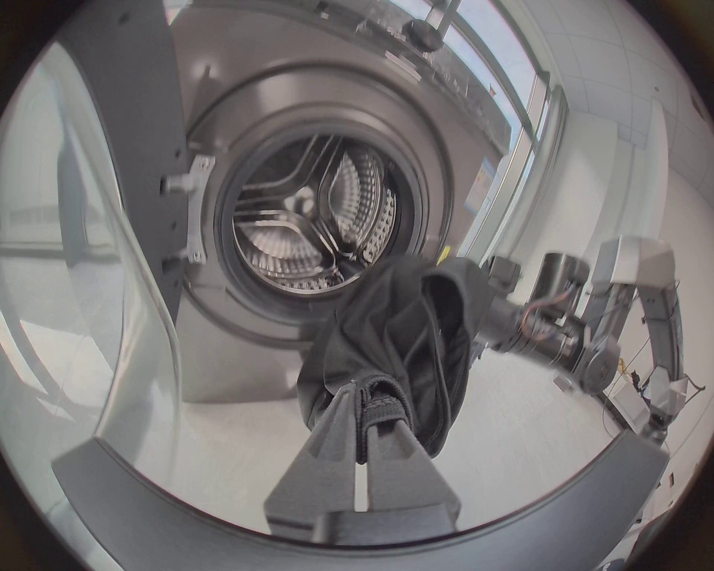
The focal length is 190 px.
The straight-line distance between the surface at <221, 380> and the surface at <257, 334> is 155 mm.
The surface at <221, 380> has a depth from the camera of 323 mm.
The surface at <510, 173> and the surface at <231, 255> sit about 2289 mm from each other.
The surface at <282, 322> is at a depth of 315 mm.
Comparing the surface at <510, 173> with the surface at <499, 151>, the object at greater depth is the surface at <510, 173>.
